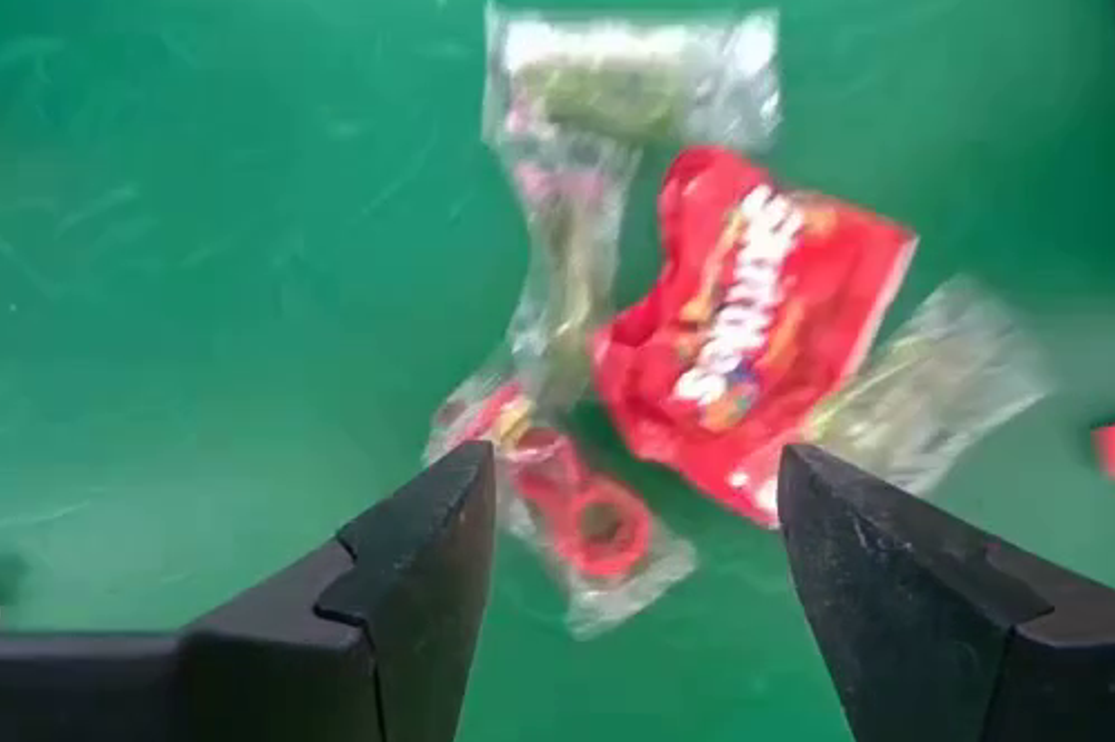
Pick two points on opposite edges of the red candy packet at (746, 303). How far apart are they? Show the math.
Actual size ≈ 7.8 cm
Edges: (666, 464), (802, 192)
Size in pixels = √((802 - 666)² + (464 - 192)²) = 304 px
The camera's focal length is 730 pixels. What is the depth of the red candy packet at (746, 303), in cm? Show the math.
Depth = focal length × actual size / size in pixels = 730 × 7.8 / 304 = 18.7 cm
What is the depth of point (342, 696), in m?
0.053
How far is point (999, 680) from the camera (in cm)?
6.0
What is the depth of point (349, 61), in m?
0.200
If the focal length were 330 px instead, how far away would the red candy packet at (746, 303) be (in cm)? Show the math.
Depth = focal length × actual size / size in pixels = 330 × 7.8 / 304 = 8.5 cm
